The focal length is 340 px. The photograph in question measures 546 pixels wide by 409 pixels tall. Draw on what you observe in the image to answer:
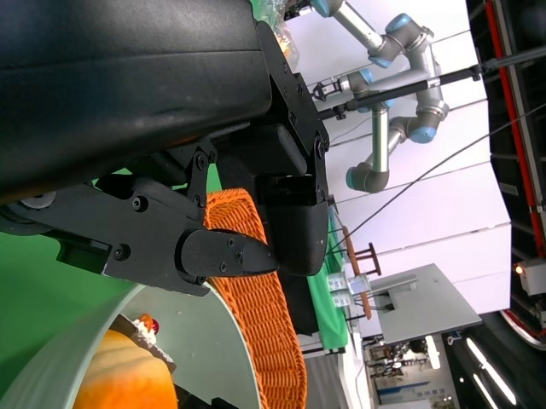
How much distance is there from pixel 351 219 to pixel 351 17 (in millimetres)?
1164

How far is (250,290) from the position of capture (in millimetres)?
456

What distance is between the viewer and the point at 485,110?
178.7 centimetres

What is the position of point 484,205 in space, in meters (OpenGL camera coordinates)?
(1.215, 0.000, -1.961)

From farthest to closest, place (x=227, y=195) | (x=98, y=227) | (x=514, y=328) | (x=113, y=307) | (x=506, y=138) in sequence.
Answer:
(x=514, y=328) > (x=506, y=138) > (x=227, y=195) > (x=113, y=307) > (x=98, y=227)

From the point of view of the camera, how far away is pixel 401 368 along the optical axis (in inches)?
179.96

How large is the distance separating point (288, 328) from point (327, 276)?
560mm

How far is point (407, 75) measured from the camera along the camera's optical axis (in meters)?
1.591

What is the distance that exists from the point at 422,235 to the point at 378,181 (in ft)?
2.510

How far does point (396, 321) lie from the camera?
1328mm

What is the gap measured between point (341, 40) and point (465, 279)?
1.668 metres

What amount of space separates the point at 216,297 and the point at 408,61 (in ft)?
5.631

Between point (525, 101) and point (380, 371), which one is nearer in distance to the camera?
point (525, 101)

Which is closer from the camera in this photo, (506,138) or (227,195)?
(227,195)

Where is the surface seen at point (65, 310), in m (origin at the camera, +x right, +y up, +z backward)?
(-0.151, -0.075, -0.235)

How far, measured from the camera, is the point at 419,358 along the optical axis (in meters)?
4.497

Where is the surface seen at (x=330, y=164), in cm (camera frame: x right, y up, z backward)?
(31.4, 25.0, -201.4)

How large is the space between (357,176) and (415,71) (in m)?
0.581

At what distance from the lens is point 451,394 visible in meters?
4.561

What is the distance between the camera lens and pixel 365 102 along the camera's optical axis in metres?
0.825

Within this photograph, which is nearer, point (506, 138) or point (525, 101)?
point (525, 101)

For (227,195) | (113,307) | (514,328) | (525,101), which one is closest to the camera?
(113,307)

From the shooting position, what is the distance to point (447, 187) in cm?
194.3
